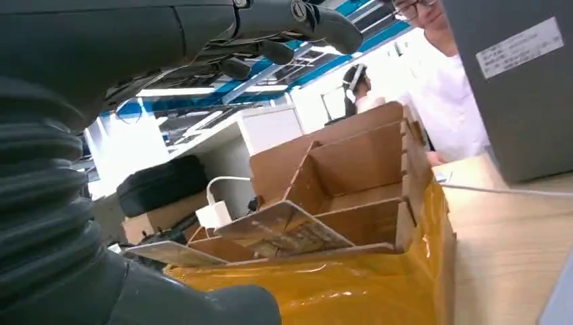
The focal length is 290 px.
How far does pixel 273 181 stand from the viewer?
1.108 feet

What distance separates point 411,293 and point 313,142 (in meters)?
0.19

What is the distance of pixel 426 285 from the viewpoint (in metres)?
0.14

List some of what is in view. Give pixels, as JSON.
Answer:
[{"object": "cards", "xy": [284, 227]}]

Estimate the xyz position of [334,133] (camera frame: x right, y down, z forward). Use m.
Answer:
(0.041, -0.034, 0.294)

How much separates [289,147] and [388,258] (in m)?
0.20

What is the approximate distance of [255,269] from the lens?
0.18 m

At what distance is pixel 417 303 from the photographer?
140mm

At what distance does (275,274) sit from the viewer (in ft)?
0.56

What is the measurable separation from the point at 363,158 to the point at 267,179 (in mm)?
120

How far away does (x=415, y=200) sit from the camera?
0.17 meters

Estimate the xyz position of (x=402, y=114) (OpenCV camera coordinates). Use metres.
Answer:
(0.097, -0.047, 0.259)

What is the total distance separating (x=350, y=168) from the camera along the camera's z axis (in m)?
0.28

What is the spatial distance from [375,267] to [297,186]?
0.389ft

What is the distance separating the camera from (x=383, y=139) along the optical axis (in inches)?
10.11
